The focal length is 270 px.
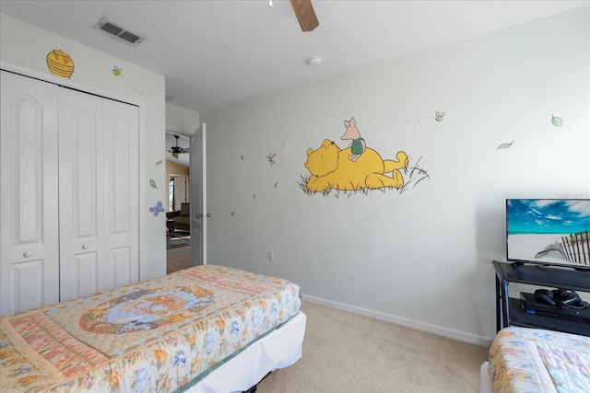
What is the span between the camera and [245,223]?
3672 millimetres

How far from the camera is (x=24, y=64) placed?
2.07 metres

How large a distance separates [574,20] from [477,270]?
192 centimetres

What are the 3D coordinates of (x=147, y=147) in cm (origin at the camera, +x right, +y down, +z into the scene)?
(-154, -51, 285)

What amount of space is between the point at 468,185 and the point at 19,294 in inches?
142

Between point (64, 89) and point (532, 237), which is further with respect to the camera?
point (64, 89)

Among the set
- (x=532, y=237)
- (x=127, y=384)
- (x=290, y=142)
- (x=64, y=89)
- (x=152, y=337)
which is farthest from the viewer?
(x=290, y=142)

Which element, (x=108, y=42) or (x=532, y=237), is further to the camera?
(x=108, y=42)

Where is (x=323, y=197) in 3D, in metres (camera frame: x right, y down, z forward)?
(0.31, 0.01, 3.02)

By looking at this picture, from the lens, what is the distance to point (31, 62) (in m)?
2.11

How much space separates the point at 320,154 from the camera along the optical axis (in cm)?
303

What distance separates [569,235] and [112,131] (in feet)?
12.2

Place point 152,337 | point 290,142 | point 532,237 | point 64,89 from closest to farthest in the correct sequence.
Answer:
point 152,337
point 532,237
point 64,89
point 290,142

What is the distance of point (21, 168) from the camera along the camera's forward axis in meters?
2.05

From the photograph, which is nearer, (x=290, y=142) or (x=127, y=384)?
(x=127, y=384)

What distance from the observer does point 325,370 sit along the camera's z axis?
1.89 m

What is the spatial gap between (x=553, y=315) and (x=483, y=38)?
2.08 m

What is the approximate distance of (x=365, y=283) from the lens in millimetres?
2756

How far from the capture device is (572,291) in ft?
5.87

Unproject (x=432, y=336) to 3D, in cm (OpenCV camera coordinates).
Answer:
(119, 121, 235)

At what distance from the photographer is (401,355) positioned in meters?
2.07

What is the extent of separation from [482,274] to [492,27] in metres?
1.94

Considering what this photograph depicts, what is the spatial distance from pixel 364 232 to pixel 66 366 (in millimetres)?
2357
